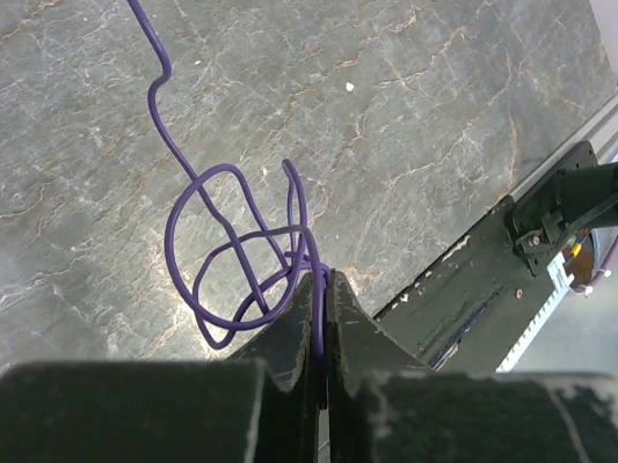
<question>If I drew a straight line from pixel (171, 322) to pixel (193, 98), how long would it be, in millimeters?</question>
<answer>about 124 millimeters</answer>
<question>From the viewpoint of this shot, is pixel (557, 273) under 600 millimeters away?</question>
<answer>yep</answer>
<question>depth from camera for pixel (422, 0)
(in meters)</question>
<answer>about 0.38 meters</answer>
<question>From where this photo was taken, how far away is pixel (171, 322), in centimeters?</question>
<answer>about 24 centimeters</answer>
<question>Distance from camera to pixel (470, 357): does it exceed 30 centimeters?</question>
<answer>yep</answer>
